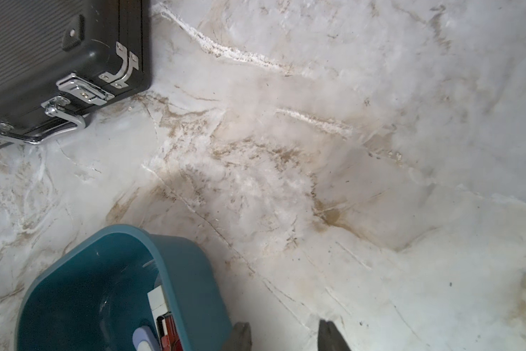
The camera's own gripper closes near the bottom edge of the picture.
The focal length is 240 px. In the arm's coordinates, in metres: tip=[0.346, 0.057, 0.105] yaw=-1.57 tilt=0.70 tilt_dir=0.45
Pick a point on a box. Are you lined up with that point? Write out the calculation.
Box: at (185, 266)
Spot straight below the gripper: (329, 289)
Error right in the image ≈ -0.095 m
Error up in the image ≈ 0.016 m
Image right, in the arm's axes = (cos(yaw), sin(yaw)) = (cos(-1.57), sin(-1.57)) = (0.001, -1.000)
Image up, in the arm's axes = (-sin(yaw), cos(yaw)) = (1.000, 0.001)
Move = error right × image right + error up × image up = -0.095 × (0.001, -1.000) + 0.016 × (1.000, 0.001) = (0.016, 0.095) m
New position = tip + move = (0.346, 0.057) + (0.016, 0.095) = (0.362, 0.152) m
Distance to move = √(0.016² + 0.095²) = 0.096 m
Lined up (within 0.02 m)? 0.096 ≥ 0.02, so no
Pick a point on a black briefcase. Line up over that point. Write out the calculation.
Black briefcase: at (23, 60)
Spot straight below the gripper: (329, 289)
Error right in the image ≈ -0.284 m
Error up in the image ≈ 0.196 m
Image right, in the arm's axes = (cos(yaw), sin(yaw)) = (cos(-1.57), sin(-1.57)) = (0.001, -1.000)
Image up, in the arm's axes = (-sin(yaw), cos(yaw)) = (1.000, 0.001)
Move = error right × image right + error up × image up = -0.284 × (0.001, -1.000) + 0.196 × (1.000, 0.001) = (0.196, 0.284) m
New position = tip + move = (0.346, 0.057) + (0.196, 0.284) = (0.542, 0.341) m
Distance to move = √(0.196² + 0.284²) = 0.345 m
Lined up already (within 0.02 m)? 0.345 ≥ 0.02, so no
